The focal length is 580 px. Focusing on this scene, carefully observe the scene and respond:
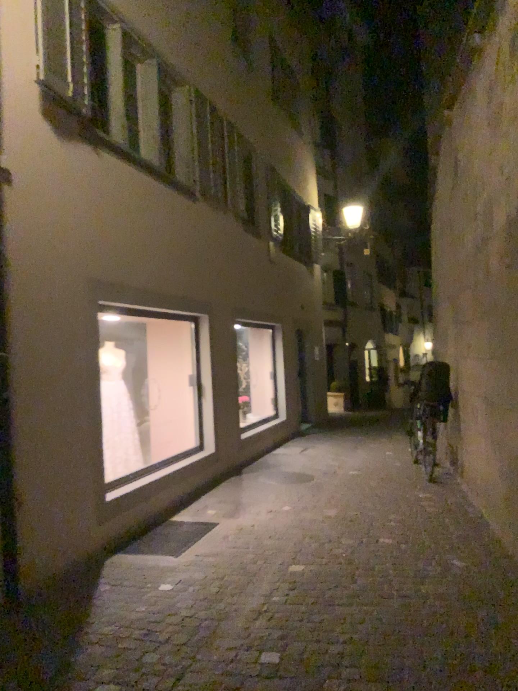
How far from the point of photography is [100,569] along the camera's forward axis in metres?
4.19

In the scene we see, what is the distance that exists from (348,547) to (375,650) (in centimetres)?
147

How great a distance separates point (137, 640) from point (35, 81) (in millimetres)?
3763

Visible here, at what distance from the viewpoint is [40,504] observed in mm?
4070

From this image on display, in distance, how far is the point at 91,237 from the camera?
483 cm

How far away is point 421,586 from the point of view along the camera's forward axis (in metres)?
3.56

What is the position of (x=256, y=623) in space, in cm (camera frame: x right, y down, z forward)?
(-1, 162, 328)

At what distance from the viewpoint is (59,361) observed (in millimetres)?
4402

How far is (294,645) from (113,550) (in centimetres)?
210

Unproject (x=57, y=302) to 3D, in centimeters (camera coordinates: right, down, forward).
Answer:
(-153, -27, 440)

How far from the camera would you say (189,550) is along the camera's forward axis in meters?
4.51

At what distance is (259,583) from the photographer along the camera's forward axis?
12.6 ft

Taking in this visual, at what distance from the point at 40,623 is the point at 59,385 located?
65.4 inches

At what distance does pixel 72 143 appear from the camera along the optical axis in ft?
15.4

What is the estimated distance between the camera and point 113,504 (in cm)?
495

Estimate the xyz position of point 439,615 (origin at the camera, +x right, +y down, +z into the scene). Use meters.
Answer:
(1.00, 1.52, 3.18)
